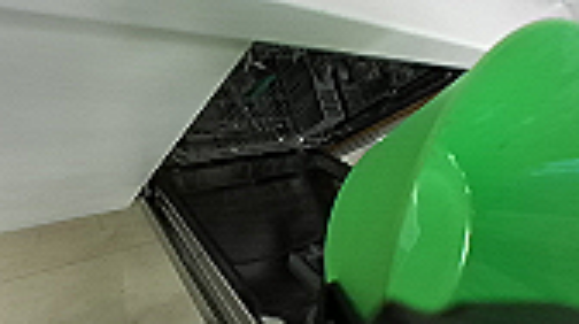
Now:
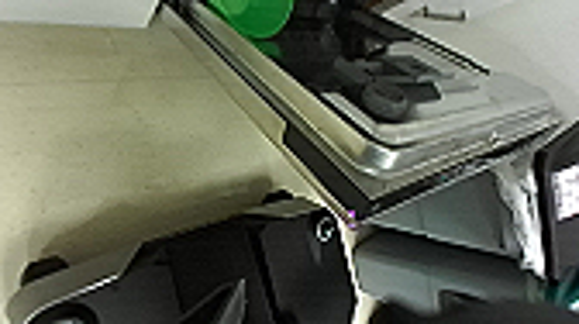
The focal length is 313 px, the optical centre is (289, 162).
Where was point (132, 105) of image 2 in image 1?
[115, 277]
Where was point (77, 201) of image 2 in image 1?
out of view
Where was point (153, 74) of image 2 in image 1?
[137, 241]
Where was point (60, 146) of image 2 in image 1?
out of view
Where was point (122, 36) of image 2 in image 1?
[108, 212]
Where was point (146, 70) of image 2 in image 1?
[130, 239]
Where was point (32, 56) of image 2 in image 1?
[20, 250]
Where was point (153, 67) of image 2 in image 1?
[137, 235]
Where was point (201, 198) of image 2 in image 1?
out of view
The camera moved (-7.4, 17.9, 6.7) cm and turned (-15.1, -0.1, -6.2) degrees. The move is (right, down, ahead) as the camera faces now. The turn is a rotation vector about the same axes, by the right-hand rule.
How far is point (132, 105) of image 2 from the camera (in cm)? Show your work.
Same point in image 1: (115, 277)
Lens distortion: small
With the camera's turn undone = (115, 277) rotated by (15.1, 0.1, 6.2) degrees = (118, 172)
Parallax in y = 172 − 105 = 67 px
Pixels from centre = 172 − 162 = 10 px
Depth = (focal length × move down − pixels from centre × move ahead) ÷ parallax = (313 × 17.9 − 10 × 6.7) ÷ 67 = (5602.7 − 67) ÷ 67 = 5535.7 ÷ 67 = 82.6 cm
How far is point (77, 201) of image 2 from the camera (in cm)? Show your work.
Same point in image 1: out of view, so can't triangulate
Depth ≈ 73.3 cm
